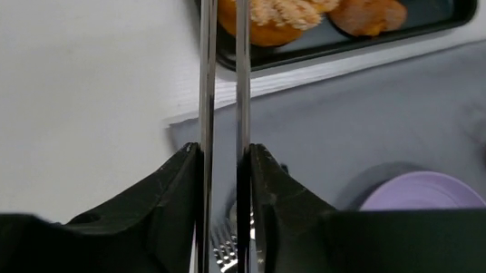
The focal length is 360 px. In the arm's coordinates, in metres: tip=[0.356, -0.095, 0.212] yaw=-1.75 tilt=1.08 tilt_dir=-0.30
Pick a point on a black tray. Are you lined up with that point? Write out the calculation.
Black tray: pixel (444, 7)
Where the gripper would land if lowered straight down: (187, 166)
Error right in the picture ≈ 0.315 m
Error up in the picture ≈ 0.194 m
Picture right, in the arm's axes = (cos(yaw), sin(yaw)) = (cos(-1.75), sin(-1.75)) = (-0.178, -0.984)
Picture up, in the arm's axes = (-sin(yaw), cos(yaw)) = (0.984, -0.178)
Move = error right · picture right + error up · picture up = 0.315 · (-0.178, -0.984) + 0.194 · (0.984, -0.178) = (0.135, -0.344) m
New position = tip + move = (0.356, -0.095) + (0.135, -0.344) = (0.491, -0.439) m
Length of the move = √(0.135² + (-0.344)²) = 0.370 m
Lined up (within 0.02 m)? 0.370 ≥ 0.02, so no
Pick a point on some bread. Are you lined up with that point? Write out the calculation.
Bread: pixel (367, 12)
Where the gripper would land if lowered straight down: (187, 166)
Error right in the picture ≈ 0.192 m
Error up in the picture ≈ 0.166 m
Picture right, in the arm's axes = (cos(yaw), sin(yaw)) = (cos(-1.75), sin(-1.75)) = (-0.178, -0.984)
Picture up, in the arm's axes = (-sin(yaw), cos(yaw)) = (0.984, -0.178)
Move = error right · picture right + error up · picture up = 0.192 · (-0.178, -0.984) + 0.166 · (0.984, -0.178) = (0.129, -0.218) m
New position = tip + move = (0.356, -0.095) + (0.129, -0.218) = (0.485, -0.313) m
Length of the move = √(0.129² + (-0.218)²) = 0.253 m
Lined up (within 0.02 m)? 0.253 ≥ 0.02, so no
